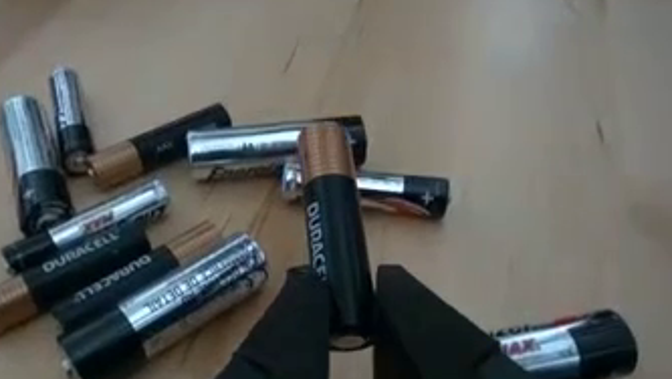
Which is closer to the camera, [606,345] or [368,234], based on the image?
[606,345]

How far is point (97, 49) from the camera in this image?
227 millimetres

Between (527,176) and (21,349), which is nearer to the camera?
(21,349)

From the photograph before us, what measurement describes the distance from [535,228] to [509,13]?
0.11 meters

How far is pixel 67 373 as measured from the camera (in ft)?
0.42

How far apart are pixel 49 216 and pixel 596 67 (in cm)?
18.2

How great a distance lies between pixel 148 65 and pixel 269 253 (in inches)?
3.73

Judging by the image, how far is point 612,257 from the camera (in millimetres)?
170

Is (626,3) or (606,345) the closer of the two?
(606,345)

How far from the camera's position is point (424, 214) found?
0.570ft

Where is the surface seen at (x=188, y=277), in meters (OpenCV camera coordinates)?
(-0.033, 0.019, 0.142)

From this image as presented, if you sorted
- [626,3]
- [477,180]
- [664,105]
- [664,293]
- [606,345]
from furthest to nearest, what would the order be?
[626,3], [664,105], [477,180], [664,293], [606,345]

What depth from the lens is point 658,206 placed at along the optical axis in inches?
7.24

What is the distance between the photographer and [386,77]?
0.22m

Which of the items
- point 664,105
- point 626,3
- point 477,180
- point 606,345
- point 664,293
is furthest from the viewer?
point 626,3

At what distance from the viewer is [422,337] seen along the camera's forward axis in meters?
0.08

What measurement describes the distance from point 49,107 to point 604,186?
0.17 meters

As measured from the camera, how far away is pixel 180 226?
0.17 m

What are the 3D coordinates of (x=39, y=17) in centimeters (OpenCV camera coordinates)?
(-11.5, -6.7, 24.1)

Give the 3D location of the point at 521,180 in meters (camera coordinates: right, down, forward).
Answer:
(0.051, -0.002, 0.188)

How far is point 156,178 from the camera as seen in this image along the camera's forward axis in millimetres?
181

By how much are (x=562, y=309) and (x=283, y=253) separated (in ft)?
0.22

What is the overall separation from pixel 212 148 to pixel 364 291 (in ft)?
0.29
